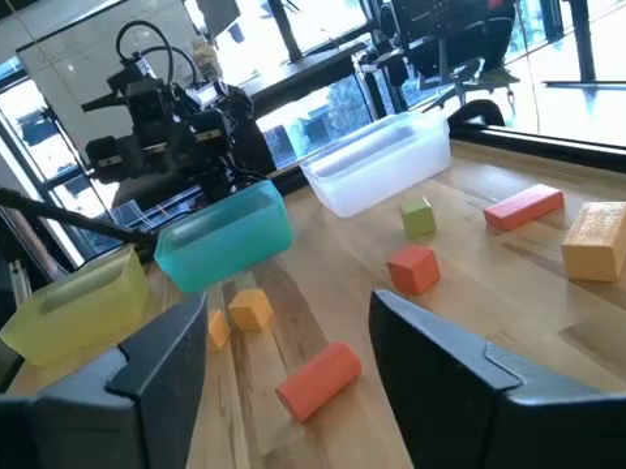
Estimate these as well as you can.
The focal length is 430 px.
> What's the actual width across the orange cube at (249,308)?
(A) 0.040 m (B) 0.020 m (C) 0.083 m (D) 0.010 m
A
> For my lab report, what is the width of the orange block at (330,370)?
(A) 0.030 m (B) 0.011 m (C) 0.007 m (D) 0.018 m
A
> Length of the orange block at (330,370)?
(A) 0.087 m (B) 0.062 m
B
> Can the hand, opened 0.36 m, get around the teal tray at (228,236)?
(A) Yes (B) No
A
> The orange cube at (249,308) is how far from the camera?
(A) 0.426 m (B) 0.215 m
A
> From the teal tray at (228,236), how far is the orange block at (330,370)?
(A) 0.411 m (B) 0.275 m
B
